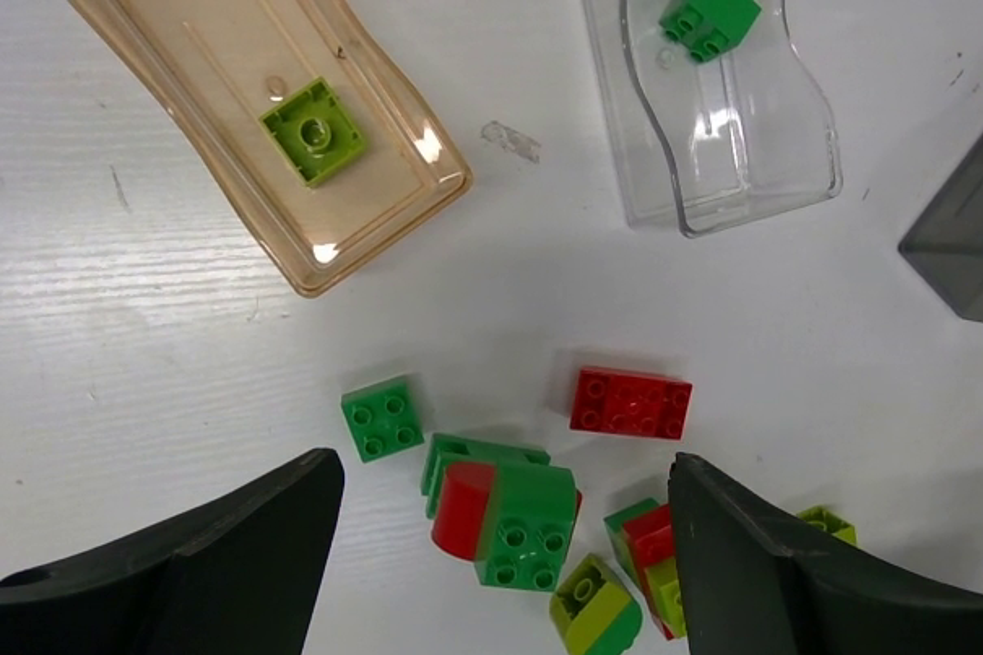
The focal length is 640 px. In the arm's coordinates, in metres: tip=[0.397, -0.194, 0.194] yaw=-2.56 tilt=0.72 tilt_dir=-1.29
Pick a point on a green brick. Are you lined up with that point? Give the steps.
Green brick: at (532, 504)
Spot straight below the gripper: (419, 360)
Error right in the image ≈ 0.033 m
Error up in the image ≈ -0.044 m
Image right, in the arm's axes = (cos(yaw), sin(yaw)) = (cos(-2.56), sin(-2.56)) = (-0.836, -0.549)
Image up, in the arm's axes = (-sin(yaw), cos(yaw)) = (0.549, -0.836)
Move = error right · image right + error up · image up = 0.033 · (-0.836, -0.549) + (-0.044) · (0.549, -0.836) = (-0.052, 0.019) m
Target = tip + move = (0.397, -0.194) + (-0.052, 0.019) = (0.345, -0.175) m
Length of the move = √((-0.052)² + 0.019²) = 0.055 m
Lined up (within 0.02 m)? 0.055 ≥ 0.02, so no
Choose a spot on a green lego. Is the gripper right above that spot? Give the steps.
Green lego: at (312, 129)
Spot straight below the gripper: (419, 360)
Error right in the image ≈ -0.045 m
Error up in the image ≈ 0.105 m
Image right, in the arm's axes = (cos(yaw), sin(yaw)) = (cos(-2.56), sin(-2.56)) = (-0.836, -0.549)
Image up, in the arm's axes = (-sin(yaw), cos(yaw)) = (0.549, -0.836)
Move = error right · image right + error up · image up = -0.045 · (-0.836, -0.549) + 0.105 · (0.549, -0.836) = (0.095, -0.063) m
Target = tip + move = (0.397, -0.194) + (0.095, -0.063) = (0.492, -0.257) m
Length of the move = √(0.095² + (-0.063)²) = 0.114 m
Lined up (within 0.02 m)? 0.114 ≥ 0.02, so no
